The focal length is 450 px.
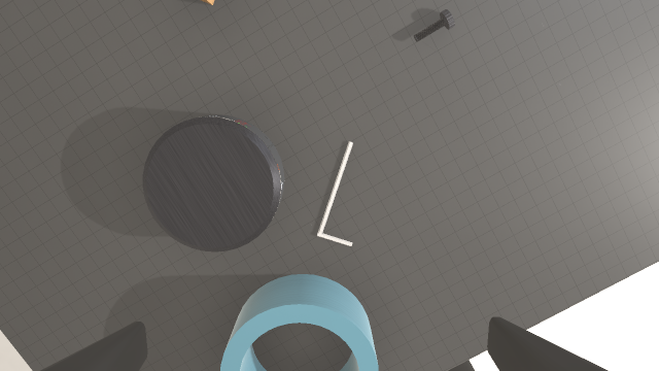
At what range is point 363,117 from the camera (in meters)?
0.30

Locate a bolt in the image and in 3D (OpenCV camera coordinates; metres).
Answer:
(439, 24), at (0.069, -0.101, 0.285)

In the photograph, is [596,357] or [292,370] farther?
[596,357]

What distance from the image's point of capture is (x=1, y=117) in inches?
11.82

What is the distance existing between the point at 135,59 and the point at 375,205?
0.19m

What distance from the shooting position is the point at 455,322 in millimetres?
333

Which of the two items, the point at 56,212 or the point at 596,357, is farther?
the point at 596,357

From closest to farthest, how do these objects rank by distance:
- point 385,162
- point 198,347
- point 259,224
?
point 259,224 → point 385,162 → point 198,347

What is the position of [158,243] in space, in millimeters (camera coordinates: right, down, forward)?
(-121, 41, 318)

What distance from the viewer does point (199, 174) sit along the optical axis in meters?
0.27

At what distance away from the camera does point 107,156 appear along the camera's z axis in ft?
1.00

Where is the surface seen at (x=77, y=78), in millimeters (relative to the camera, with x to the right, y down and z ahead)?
(-165, -70, 296)

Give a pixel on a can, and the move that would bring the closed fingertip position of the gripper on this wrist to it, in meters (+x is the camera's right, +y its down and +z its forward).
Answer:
[213, 182], offset (-0.067, -0.045, 0.146)

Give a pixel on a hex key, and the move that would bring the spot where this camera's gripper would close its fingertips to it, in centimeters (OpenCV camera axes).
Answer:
[332, 200], offset (0.5, -3.3, 18.2)

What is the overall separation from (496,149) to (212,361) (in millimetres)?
255

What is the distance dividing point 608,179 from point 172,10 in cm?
31.3

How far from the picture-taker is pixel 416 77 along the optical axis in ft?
0.98

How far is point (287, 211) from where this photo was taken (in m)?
0.32

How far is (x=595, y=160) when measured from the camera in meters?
0.31

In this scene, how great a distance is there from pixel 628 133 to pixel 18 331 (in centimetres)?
45.3
